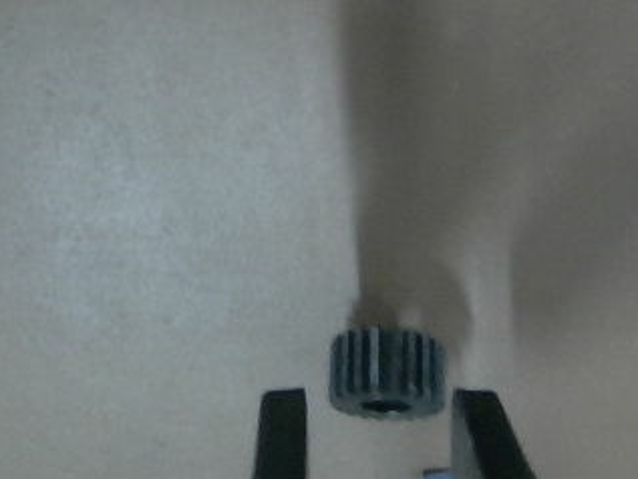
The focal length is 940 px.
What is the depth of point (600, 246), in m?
0.173
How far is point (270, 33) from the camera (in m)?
0.169
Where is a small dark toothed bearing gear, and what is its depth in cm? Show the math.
Pixel: (387, 369)
Opposite edges: (331, 373), (443, 373)
Size in the image = 443 - 331 = 112 px
Real size ≈ 2.0 cm
Distance from the camera = focal length × real size / size in the image = 940 × 2.0 / 112 = 16.8 cm
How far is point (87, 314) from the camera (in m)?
0.190
